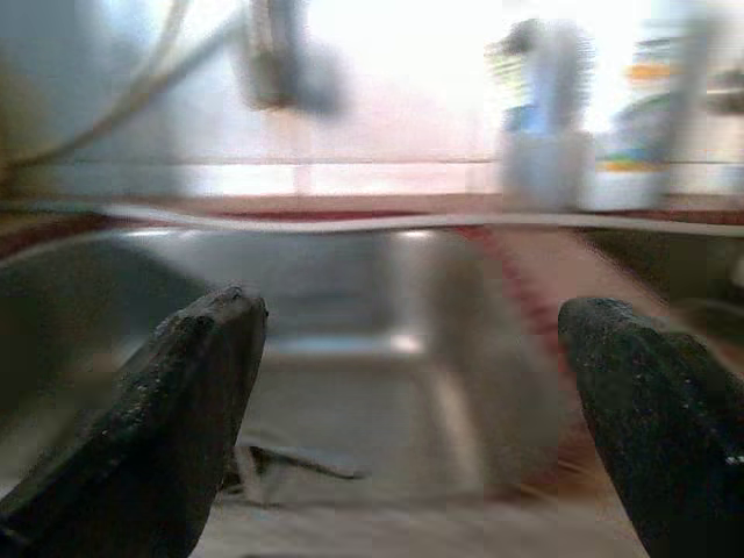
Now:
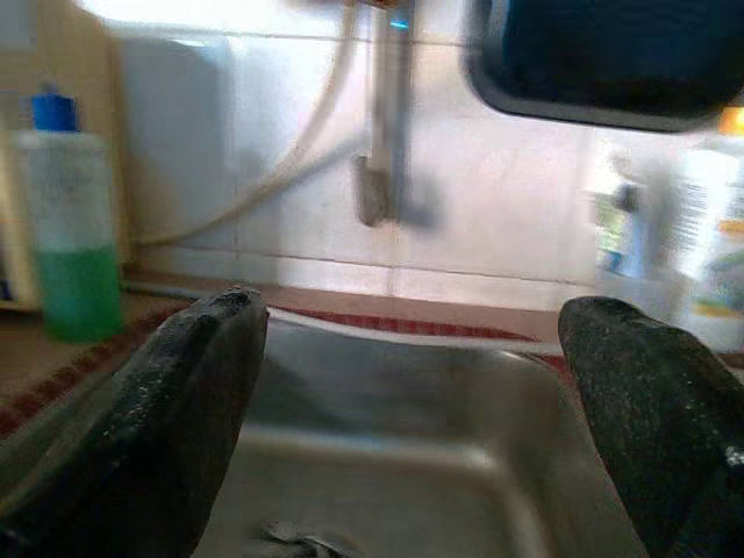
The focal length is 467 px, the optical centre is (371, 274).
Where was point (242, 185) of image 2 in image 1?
[117, 83]
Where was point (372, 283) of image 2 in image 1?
[279, 183]
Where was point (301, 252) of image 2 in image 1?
[198, 156]
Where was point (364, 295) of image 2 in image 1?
[273, 197]
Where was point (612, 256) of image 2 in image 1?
[514, 117]
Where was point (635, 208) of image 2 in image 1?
[531, 51]
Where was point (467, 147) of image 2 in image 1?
[361, 15]
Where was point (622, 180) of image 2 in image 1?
[516, 20]
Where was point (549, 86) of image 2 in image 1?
out of view
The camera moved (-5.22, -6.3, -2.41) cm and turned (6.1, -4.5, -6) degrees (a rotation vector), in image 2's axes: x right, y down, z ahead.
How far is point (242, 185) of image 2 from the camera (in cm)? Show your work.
Same point in image 1: (117, 83)
Lens distortion: small
Corrected for the turn = (117, 83) rotated by (-6.1, 4.5, 6) degrees = (188, 123)
Parallax in y = 123 - 185 = -62 px
Pixels from centre = 123 - 274 = -151 px
Depth = (focal length × move down - pixels from centre × move ahead) / parallax = (467 × (-6.3) - (-151) × (-2.41)) / (-62) = (-2942.1 - 363.91) / (-62) = -3306.01 / (-62) = 53.3 cm
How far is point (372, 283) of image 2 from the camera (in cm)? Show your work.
Same point in image 1: (279, 183)
Lens distortion: small
Corrected for the turn = (279, 183) rotated by (-6.1, 4.5, 6) degrees = (325, 227)
Parallax in y = 227 - 283 = -56 px
Pixels from centre = 227 - 274 = -47 px
Depth = (focal length × move down - pixels from centre × move ahead) / parallax = (467 × (-6.3) - (-47) × (-2.41)) / (-56) = (-2942.1 - 113.27) / (-56) = -3055.37 / (-56) = 54.6 cm
